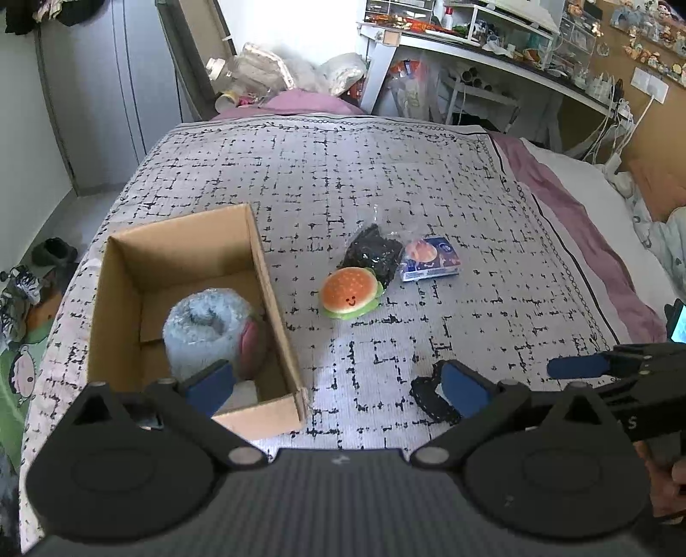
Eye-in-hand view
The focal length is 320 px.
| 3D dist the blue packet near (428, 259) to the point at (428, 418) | 6.7 inches |
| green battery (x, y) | not in view |
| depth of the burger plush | 11.9 inches |
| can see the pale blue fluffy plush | yes |
